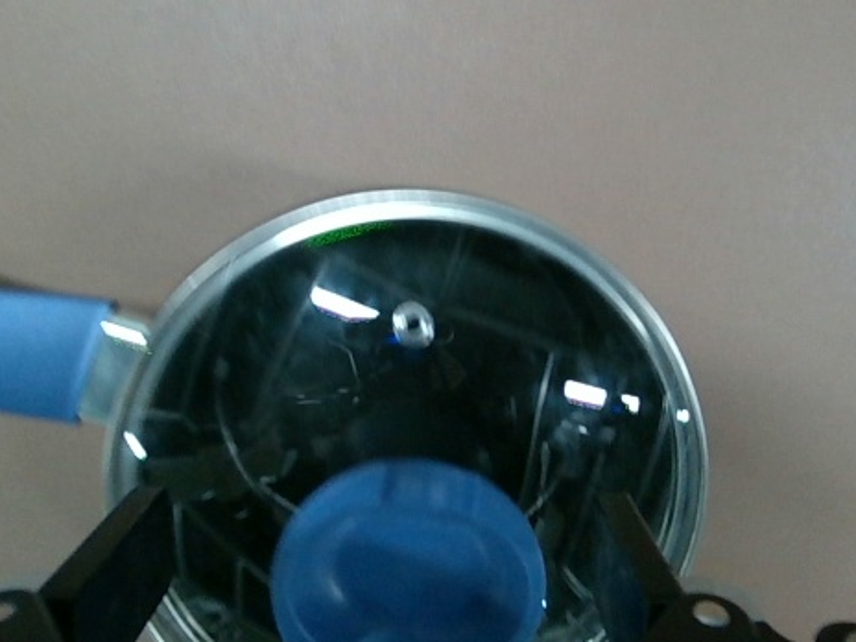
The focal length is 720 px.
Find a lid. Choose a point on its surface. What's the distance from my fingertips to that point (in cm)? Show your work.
Where the fingertips would meet: pixel (383, 505), depth: about 16.4 cm
Lid: pixel (395, 323), depth: about 20.5 cm
Ahead = object depth - fingertip depth = 20.5 - 16.4 = 4.1 cm
Right of the fingertips: about 0.1 cm
Down from the fingertips: about -3.7 cm
Straight-line distance = sqrt(ahead^2 + right^2 + down^2) = sqrt(4.1^2 + 0.1^2 + (-3.7)^2) = 5.5 cm
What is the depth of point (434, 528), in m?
0.144
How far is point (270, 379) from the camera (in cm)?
20.2
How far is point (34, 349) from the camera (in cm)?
21.0
